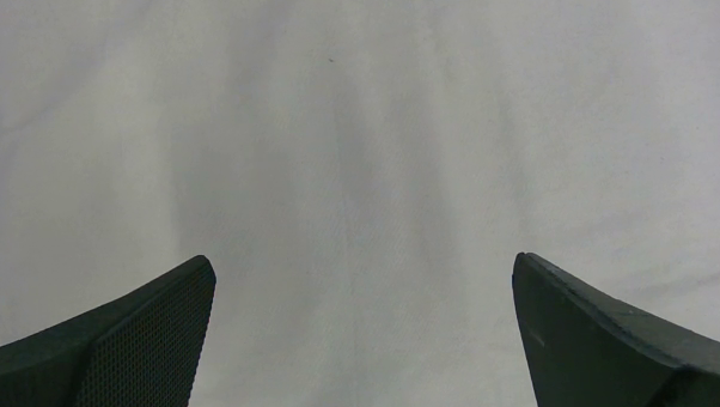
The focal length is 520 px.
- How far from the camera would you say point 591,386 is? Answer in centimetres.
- 9.7 centimetres
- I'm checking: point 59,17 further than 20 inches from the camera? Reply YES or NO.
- NO
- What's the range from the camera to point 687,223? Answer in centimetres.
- 27.9 centimetres
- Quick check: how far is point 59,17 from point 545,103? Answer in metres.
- 0.287 metres
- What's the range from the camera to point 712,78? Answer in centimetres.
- 28.3 centimetres
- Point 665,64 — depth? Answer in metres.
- 0.285 metres
